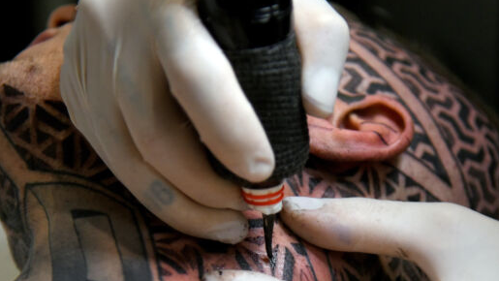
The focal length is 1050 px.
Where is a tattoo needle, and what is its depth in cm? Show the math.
Location: (268, 234)
Edges: (267, 214), (271, 265)
Span in the image = √((271 - 267)² + (265 - 214)²) = 51 px
Real span ≈ 1.9 cm
Distance from the camera = focal length × real span / span in the image = 1050 × 1.9 / 51 = 39.1 cm
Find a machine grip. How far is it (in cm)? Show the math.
Location: (274, 104)
Edges: (268, 46), (280, 181)
Span in the image = √((280 - 268)² + (181 - 46)²) = 136 px
Real span ≈ 4.6 cm
Distance from the camera = focal length × real span / span in the image = 1050 × 4.6 / 136 = 35.5 cm
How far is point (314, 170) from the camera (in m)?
0.438
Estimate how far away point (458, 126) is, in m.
0.475
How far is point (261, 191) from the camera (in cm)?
37.0
